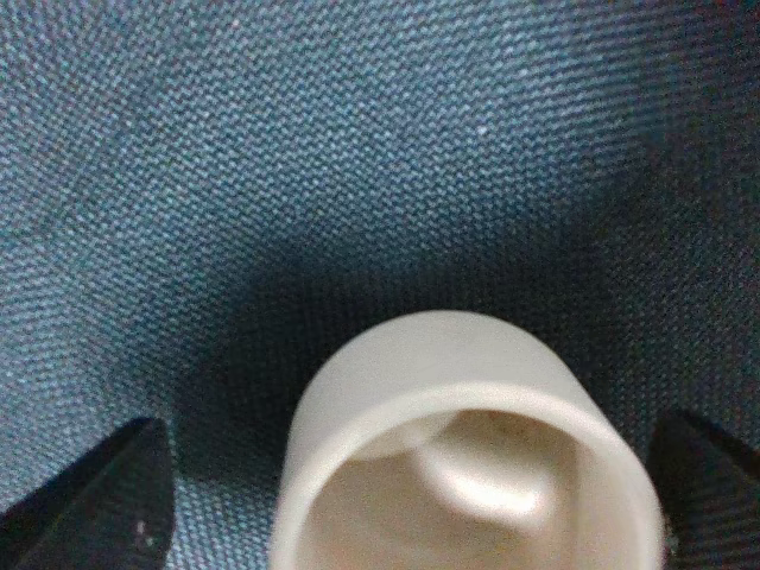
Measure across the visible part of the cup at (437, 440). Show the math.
Physical span ≈ 4.9 cm
Opposite edges: (289, 440), (622, 440)
Apparent span = 622 − 289 = 333 px
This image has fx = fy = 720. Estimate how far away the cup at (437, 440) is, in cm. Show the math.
Distance = focal length × physical span ÷ apparent span = 720 × 4.9 ÷ 333 = 10.6 cm
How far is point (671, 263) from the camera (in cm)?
13.1
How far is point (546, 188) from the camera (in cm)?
12.7
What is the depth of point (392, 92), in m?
0.12
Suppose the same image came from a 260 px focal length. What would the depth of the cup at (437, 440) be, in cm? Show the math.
Distance = focal length × physical span ÷ apparent span = 260 × 4.9 ÷ 333 = 3.8 cm
